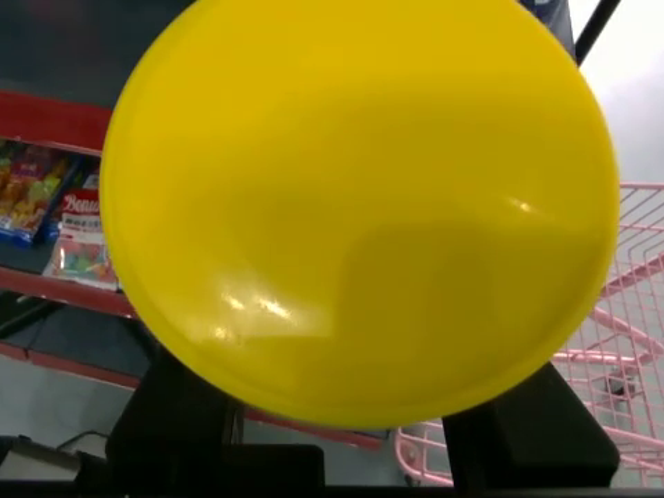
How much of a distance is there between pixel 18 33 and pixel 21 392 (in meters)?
1.03

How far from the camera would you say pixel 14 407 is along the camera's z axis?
3.548 feet

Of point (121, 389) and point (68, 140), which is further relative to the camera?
point (121, 389)

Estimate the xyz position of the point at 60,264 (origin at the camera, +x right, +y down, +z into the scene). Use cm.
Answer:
(-44.7, 2.6, 72.3)

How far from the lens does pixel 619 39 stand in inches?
78.41

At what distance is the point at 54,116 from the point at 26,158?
55.4 cm

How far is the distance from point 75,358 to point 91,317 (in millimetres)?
107

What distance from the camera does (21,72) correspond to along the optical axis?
14.17 inches

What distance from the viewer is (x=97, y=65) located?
369mm

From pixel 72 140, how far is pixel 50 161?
535 mm

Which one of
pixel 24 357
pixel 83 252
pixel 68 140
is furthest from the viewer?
pixel 24 357

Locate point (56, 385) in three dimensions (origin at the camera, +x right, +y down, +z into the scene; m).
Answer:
(-0.695, 0.344, 1.106)

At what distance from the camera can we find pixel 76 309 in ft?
3.71

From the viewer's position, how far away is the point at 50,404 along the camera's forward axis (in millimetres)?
1088

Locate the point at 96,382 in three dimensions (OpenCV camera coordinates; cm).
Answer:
(-59.4, 33.7, 111.3)

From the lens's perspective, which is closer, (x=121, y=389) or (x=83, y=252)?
(x=83, y=252)

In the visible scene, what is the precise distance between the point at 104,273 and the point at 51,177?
218mm

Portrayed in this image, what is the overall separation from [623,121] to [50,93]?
1.97m

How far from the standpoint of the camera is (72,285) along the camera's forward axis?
72.1cm

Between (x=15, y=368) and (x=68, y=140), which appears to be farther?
(x=15, y=368)

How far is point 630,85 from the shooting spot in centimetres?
187.4

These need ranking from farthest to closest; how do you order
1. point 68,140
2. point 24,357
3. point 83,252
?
point 24,357
point 83,252
point 68,140

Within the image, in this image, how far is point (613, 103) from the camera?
1.83 meters
